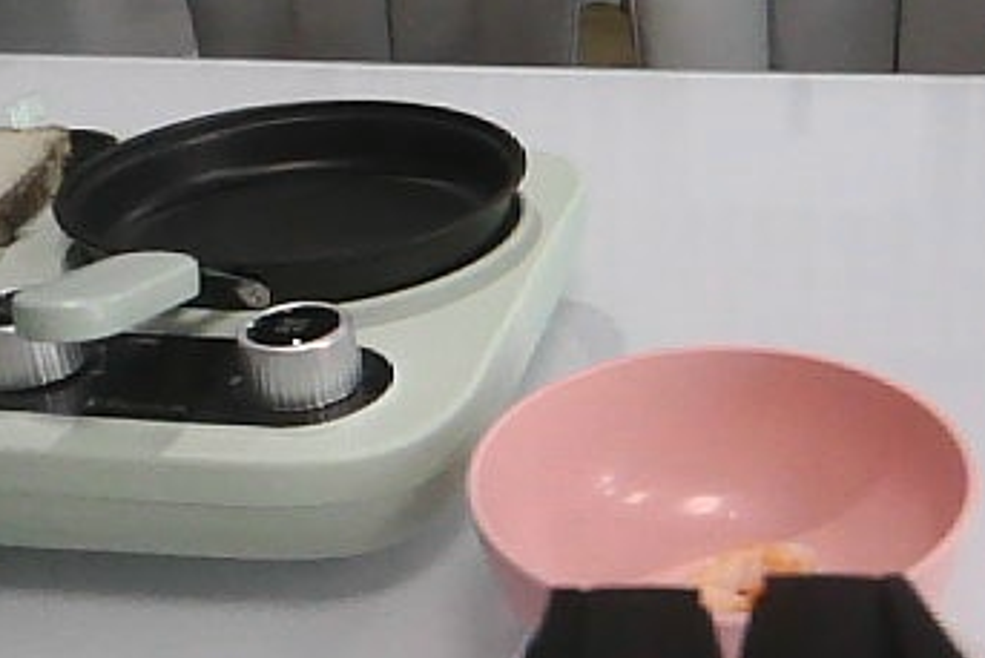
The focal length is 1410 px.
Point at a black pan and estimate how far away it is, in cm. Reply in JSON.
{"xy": [320, 199], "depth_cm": 55.5}
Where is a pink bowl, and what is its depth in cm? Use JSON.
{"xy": [659, 464], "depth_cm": 42.1}
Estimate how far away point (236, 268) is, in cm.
44.7
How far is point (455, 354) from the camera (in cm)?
42.9
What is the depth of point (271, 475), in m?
0.377
